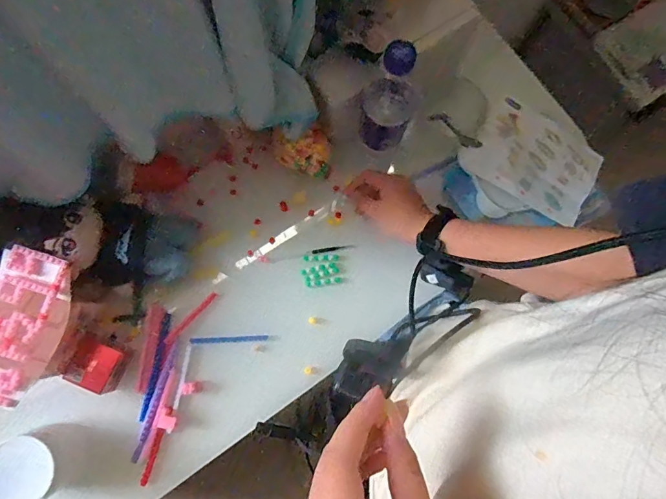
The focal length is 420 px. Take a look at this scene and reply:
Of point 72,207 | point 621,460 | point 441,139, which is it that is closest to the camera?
point 621,460

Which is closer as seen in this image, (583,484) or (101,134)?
(583,484)

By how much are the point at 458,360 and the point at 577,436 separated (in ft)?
0.49

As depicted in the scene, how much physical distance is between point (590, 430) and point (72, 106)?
1.788 ft

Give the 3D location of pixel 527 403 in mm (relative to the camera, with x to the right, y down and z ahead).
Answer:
(108, 85, 233)

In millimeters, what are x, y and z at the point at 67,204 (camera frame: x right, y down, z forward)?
(-307, -52, 487)

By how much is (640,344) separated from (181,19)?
1.615 ft

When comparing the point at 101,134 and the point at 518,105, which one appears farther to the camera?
the point at 518,105

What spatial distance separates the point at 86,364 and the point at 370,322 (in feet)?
1.18

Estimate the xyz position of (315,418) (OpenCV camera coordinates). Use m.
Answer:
(-0.023, 0.222, 0.552)

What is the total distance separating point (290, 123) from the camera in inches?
21.34

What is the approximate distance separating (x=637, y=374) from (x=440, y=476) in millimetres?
147

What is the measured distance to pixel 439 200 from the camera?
0.58 metres

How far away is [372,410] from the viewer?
22.6cm

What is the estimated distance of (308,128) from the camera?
546 mm

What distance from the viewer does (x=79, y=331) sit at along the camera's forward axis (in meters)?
0.51

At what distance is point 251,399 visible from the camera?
0.56 meters

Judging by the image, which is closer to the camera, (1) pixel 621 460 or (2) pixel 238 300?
(1) pixel 621 460

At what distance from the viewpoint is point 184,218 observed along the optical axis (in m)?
0.56

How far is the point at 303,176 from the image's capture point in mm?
580

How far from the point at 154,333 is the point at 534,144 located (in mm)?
573

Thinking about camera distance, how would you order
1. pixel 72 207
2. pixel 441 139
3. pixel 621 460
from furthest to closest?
pixel 441 139 > pixel 72 207 > pixel 621 460

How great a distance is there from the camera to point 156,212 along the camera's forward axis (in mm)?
545
